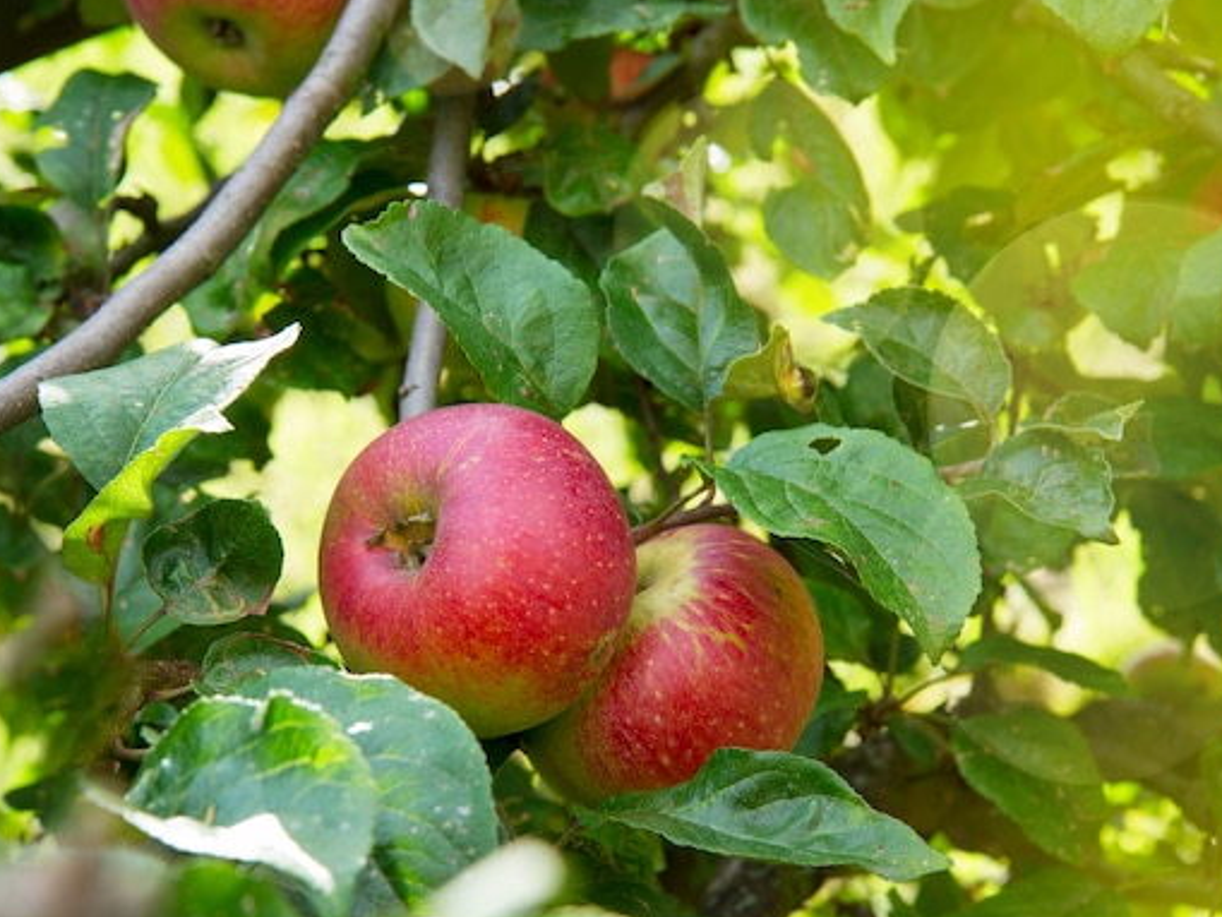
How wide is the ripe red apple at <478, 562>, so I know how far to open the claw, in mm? From the image, the width of the ripe red apple at <478, 562> is estimated at 72 mm.
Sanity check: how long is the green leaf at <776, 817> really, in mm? Lengthwise, the green leaf at <776, 817> comes in at around 78 mm.
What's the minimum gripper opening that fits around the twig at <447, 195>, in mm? The twig at <447, 195> is approximately 9 mm in width.
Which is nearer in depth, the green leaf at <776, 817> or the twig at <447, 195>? In this photo, of the green leaf at <776, 817> and the twig at <447, 195>, the one closer to the camera is the green leaf.
